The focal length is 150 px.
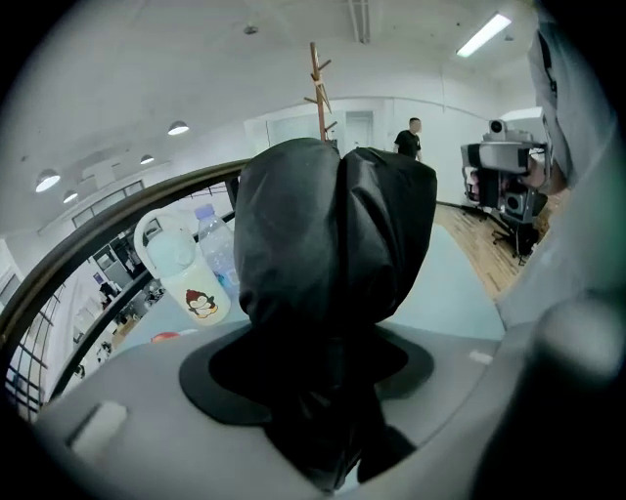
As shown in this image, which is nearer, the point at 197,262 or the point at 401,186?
the point at 401,186

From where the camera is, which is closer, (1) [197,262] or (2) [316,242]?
(2) [316,242]

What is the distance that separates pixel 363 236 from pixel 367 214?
13mm

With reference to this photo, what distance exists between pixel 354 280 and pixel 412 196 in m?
0.065

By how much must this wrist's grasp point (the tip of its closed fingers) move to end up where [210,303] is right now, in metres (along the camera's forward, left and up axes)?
(0.109, 0.180, -0.046)

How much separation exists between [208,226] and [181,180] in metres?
0.354

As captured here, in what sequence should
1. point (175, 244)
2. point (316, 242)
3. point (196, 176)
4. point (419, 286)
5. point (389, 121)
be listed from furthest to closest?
point (389, 121) → point (196, 176) → point (419, 286) → point (175, 244) → point (316, 242)

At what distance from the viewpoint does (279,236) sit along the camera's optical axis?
0.082m

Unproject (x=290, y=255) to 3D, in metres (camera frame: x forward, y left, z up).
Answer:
(0.080, 0.010, -0.005)

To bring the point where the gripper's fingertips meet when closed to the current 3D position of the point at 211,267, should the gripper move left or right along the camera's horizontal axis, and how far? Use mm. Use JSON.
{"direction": "left", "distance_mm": 185}

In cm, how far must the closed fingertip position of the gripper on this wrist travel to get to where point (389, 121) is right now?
480.3

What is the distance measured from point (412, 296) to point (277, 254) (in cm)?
32.3

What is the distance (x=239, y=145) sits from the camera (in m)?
3.587

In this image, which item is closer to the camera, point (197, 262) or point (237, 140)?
point (197, 262)

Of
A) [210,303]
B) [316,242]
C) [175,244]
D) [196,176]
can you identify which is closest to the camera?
[316,242]

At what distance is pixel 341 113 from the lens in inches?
143.43

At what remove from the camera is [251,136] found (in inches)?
142.29

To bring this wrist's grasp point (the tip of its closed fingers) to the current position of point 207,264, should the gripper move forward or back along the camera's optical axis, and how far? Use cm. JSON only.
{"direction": "forward", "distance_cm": 12.1}

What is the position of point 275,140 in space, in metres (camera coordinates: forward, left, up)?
(4.231, 1.147, 3.535)

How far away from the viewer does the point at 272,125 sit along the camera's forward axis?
393.3 centimetres

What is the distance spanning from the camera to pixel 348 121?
403.8cm

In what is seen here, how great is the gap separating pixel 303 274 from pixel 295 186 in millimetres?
50

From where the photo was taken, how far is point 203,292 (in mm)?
209

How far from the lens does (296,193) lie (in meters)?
0.079

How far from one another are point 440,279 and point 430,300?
0.085 metres

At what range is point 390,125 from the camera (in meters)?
2.895

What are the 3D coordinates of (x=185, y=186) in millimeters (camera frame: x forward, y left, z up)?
(389, 418, 202)
